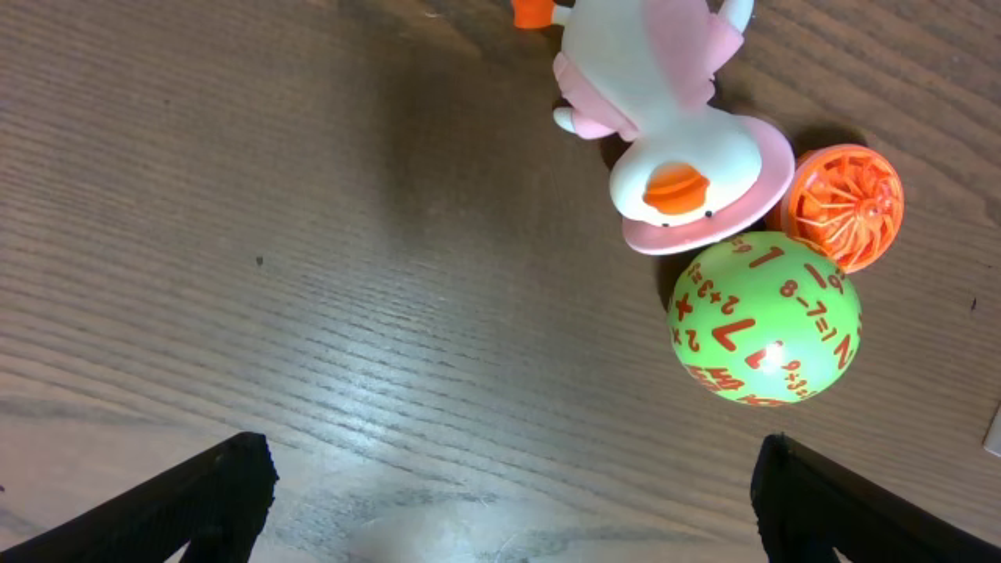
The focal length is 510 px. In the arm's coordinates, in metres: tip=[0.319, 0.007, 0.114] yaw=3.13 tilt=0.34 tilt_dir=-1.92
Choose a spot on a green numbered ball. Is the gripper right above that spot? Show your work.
Green numbered ball: pixel (762, 307)
Going straight down, the gripper lands at: (467, 322)
Error right in the picture ≈ 0.094 m
Error up in the picture ≈ 0.016 m
Picture right, in the arm's axes = (cos(yaw), sin(yaw)) = (cos(3.13), sin(3.13)) = (-1.000, 0.012)
Picture up, in the arm's axes = (-sin(yaw), cos(yaw)) = (-0.012, -1.000)
Move = error right × picture right + error up × picture up = 0.094 × (-1.000, 0.012) + 0.016 × (-0.012, -1.000) = (-0.094, -0.015) m
New position = tip + move = (0.319, 0.007) + (-0.094, -0.015) = (0.225, -0.008) m
Length of the move = √((-0.094)² + (-0.015)²) = 0.095 m
Lined up (within 0.02 m)? 0.095 ≥ 0.02, so no
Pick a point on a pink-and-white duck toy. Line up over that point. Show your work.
Pink-and-white duck toy: pixel (704, 169)
Going straight down, the gripper lands at: (467, 322)
Error right in the picture ≈ 0.075 m
Error up in the picture ≈ 0.061 m
Picture right, in the arm's axes = (cos(yaw), sin(yaw)) = (cos(3.13), sin(3.13)) = (-1.000, 0.012)
Picture up, in the arm's axes = (-sin(yaw), cos(yaw)) = (-0.012, -1.000)
Move = error right × picture right + error up × picture up = 0.075 × (-1.000, 0.012) + 0.061 × (-0.012, -1.000) = (-0.076, -0.060) m
New position = tip + move = (0.319, 0.007) + (-0.076, -0.060) = (0.243, -0.053) m
Length of the move = √((-0.076)² + (-0.060)²) = 0.097 m
Lined up to begin with (within 0.02 m)? 0.097 ≥ 0.02, so no
